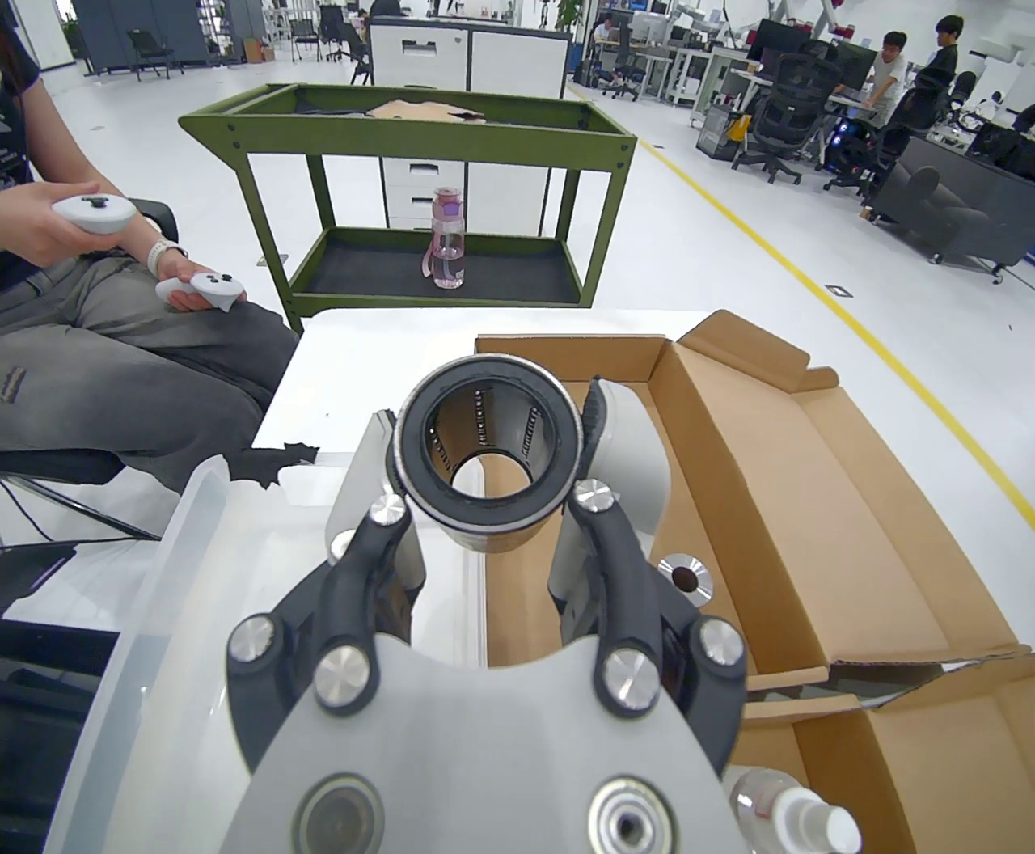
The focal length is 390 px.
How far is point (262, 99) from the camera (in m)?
0.680
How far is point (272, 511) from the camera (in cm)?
31.8
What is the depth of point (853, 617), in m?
0.249
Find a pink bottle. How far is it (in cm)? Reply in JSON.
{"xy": [443, 259], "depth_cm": 90.3}
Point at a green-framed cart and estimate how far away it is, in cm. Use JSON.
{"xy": [353, 268], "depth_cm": 97.7}
